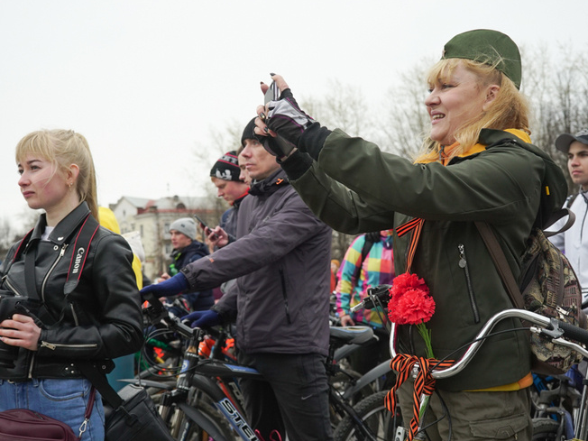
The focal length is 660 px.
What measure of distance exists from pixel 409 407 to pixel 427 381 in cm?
28

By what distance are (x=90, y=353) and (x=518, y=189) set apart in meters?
1.67

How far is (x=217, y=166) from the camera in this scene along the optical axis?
563cm

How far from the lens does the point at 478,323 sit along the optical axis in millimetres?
2162

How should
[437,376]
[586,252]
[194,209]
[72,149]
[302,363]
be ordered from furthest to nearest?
[194,209], [586,252], [302,363], [72,149], [437,376]

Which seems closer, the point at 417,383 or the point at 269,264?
the point at 417,383

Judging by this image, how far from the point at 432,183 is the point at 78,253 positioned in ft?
4.82

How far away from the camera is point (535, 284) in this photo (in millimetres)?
2308

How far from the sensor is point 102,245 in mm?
2707

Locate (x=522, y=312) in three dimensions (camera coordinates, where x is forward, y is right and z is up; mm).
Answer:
(2014, 690, -278)

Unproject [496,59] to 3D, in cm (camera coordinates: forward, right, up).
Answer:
(239, 73, 58)

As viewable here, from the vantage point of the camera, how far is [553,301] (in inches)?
89.2

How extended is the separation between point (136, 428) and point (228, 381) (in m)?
1.61

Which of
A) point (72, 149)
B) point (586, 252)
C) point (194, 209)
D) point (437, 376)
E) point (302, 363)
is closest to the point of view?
point (437, 376)

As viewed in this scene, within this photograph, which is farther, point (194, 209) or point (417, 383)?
point (194, 209)

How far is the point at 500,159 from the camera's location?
2101mm

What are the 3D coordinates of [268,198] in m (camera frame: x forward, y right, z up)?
(3.98, -0.15, 0.13)

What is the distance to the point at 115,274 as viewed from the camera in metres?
2.66

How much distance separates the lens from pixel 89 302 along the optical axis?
2.69m

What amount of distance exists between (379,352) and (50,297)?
3.78 m

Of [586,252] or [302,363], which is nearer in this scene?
[302,363]

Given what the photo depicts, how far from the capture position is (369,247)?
20.7 feet

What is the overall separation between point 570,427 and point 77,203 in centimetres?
252
